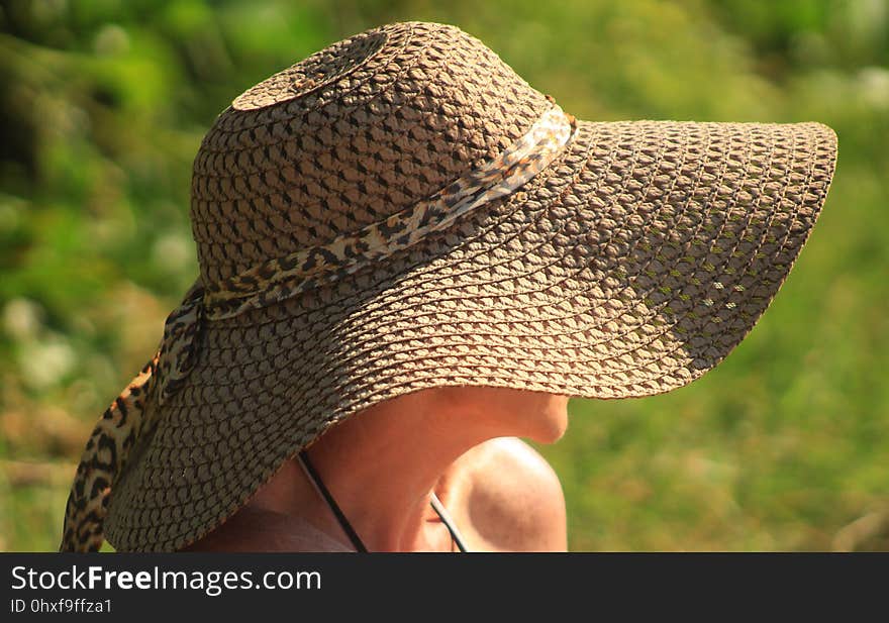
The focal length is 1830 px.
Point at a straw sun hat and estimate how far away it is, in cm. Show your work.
Position in the image: (431, 265)
Edge pixels: (92, 434), (831, 131)
Apparent size = √((831 - 92)² + (434 - 131)²) = 799 px
Real size ≈ 40.6 cm
Distance from the camera = focal length · real size / apparent size = 1830 · 40.6 / 799 = 93.0 cm
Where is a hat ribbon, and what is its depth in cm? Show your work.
Position in the image: (278, 291)
Edge pixels: (68, 501), (557, 105)
Apparent size = √((557 - 68)² + (501 - 105)²) = 629 px
Real size ≈ 32.6 cm
Distance from the camera = focal length · real size / apparent size = 1830 · 32.6 / 629 = 94.8 cm
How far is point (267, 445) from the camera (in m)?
0.901
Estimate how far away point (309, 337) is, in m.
0.915
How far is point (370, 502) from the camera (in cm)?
100.6
